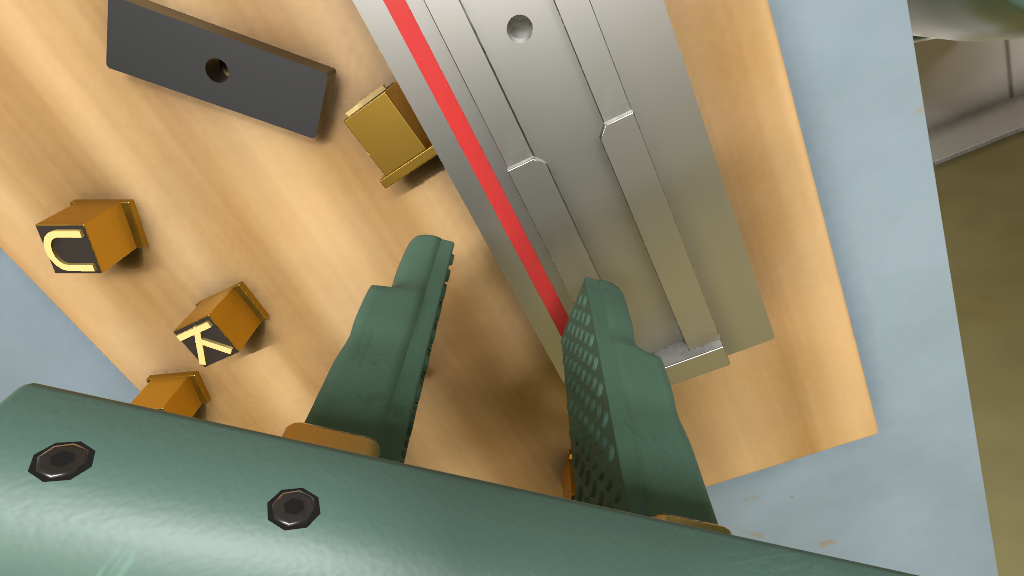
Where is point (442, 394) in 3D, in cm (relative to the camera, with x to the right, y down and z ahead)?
(-2.7, 4.2, 23.5)

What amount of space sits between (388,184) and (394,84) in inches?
1.15

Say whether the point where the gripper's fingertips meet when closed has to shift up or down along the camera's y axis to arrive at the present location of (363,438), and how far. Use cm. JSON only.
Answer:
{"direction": "down", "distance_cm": 1.9}

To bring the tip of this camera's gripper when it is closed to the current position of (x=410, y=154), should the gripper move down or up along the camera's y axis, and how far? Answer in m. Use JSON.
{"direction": "up", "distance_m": 0.039}

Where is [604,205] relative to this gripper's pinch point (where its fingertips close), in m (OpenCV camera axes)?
(0.028, -0.025, 0.023)

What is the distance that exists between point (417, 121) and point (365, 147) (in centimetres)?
1.8

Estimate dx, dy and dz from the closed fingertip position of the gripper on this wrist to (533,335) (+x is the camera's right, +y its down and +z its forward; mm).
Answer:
(8, 17, 69)

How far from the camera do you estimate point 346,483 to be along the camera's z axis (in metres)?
0.060

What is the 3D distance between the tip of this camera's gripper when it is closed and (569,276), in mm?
33

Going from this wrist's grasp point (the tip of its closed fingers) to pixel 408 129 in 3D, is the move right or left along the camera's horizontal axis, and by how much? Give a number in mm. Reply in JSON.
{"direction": "left", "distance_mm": 29}

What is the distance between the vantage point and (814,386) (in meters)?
0.230

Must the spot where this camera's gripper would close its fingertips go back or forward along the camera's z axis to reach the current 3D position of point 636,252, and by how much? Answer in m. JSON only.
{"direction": "forward", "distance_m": 0.030}

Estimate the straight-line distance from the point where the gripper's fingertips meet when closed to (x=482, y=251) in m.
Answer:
0.055

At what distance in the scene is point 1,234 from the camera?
206 millimetres

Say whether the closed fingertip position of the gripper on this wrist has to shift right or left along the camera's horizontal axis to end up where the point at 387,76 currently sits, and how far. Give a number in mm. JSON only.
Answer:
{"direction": "left", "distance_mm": 37}

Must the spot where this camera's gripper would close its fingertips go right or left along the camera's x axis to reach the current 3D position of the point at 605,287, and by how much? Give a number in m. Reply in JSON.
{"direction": "right", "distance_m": 0.023}

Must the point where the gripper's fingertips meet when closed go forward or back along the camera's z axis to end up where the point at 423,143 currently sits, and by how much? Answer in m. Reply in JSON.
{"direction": "forward", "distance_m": 0.019}

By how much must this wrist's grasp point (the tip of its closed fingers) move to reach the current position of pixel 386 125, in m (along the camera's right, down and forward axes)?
(-0.035, -0.047, 0.016)

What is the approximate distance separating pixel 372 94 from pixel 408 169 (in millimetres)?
23

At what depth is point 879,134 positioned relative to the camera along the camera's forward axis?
0.196 metres
